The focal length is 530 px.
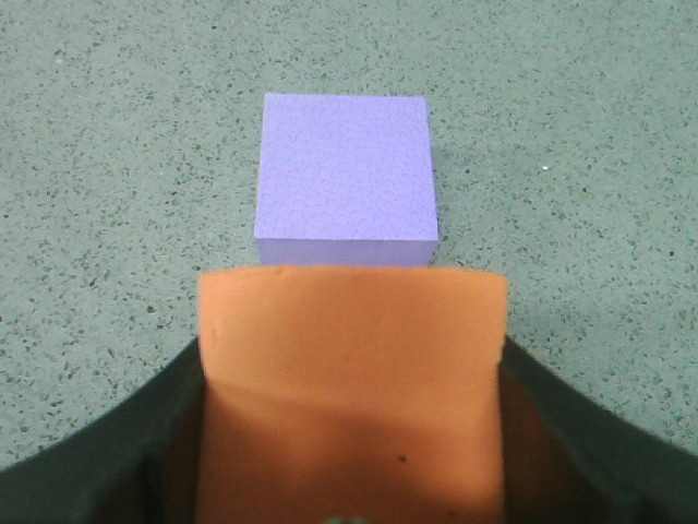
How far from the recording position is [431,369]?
0.094 metres

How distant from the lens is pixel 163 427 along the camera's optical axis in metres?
0.078

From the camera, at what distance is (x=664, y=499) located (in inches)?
2.43

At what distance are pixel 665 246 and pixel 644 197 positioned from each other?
26 mm

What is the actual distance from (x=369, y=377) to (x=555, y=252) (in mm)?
174

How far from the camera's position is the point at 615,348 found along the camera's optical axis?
0.728 feet

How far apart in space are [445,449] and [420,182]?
10.7cm

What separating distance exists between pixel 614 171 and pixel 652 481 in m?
0.227

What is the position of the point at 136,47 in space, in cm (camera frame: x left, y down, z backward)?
(11.4, -10.2, -28.9)

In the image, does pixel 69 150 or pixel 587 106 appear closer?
pixel 69 150

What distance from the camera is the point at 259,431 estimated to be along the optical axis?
0.299ft

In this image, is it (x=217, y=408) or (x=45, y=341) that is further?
(x=45, y=341)

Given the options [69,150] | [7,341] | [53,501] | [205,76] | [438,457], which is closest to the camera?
[53,501]

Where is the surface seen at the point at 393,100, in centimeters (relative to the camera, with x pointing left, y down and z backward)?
(-1.6, -5.1, -20.1)

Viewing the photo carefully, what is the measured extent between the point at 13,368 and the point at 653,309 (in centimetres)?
26.2

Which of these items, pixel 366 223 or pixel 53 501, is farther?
pixel 366 223

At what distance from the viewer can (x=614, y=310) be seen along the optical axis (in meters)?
0.230

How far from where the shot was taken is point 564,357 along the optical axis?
0.219 meters

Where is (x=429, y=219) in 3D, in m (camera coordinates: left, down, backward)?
(-0.026, -0.006, -0.177)

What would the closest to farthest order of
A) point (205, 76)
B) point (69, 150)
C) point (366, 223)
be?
point (366, 223)
point (69, 150)
point (205, 76)

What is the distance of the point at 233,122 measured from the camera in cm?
26.8

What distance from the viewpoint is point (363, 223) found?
0.176 metres

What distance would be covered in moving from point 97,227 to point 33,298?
0.127ft
